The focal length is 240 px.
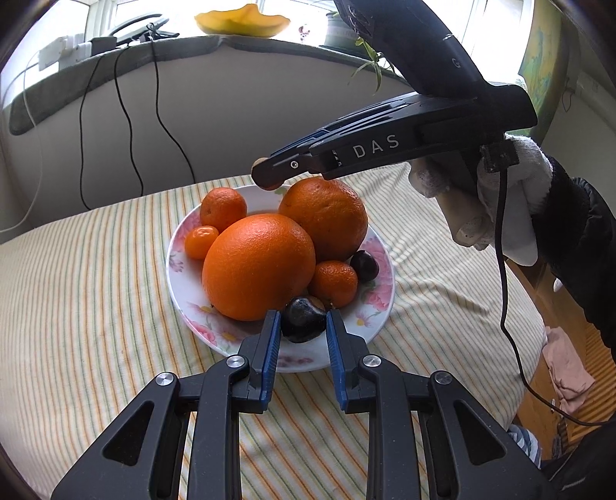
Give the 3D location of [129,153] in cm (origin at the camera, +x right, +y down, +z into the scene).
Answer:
(-29.9, -17.5, 29.8)

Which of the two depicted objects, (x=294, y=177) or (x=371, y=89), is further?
(x=371, y=89)

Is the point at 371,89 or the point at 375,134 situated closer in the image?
the point at 375,134

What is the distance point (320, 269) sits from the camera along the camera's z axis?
170mm

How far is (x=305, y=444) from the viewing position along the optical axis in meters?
0.115

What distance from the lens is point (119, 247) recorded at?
18.2 cm

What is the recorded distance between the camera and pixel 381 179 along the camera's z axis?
0.359 metres

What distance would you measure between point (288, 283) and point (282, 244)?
0.076 feet

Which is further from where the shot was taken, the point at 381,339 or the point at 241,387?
the point at 381,339

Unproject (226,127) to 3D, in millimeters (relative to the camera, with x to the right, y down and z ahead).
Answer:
(-142, -237, 379)

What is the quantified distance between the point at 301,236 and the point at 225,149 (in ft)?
1.199

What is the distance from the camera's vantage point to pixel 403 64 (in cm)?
7.8

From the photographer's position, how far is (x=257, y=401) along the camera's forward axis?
0.214 feet

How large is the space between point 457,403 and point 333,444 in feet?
0.342

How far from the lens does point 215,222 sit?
0.566ft

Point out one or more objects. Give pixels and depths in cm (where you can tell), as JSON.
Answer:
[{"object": "small kumquat", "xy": [200, 240], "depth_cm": 16.0}, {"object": "striped cloth", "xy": [96, 308]}, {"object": "mandarin", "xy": [223, 206], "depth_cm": 17.1}, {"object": "flowered plate", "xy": [375, 312], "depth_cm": 16.4}, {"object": "dark plum", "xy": [364, 265], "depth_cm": 18.0}, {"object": "dark chestnut", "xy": [304, 317], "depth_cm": 12.2}]

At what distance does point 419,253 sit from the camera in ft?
0.865

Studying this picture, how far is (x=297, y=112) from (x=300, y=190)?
341 millimetres
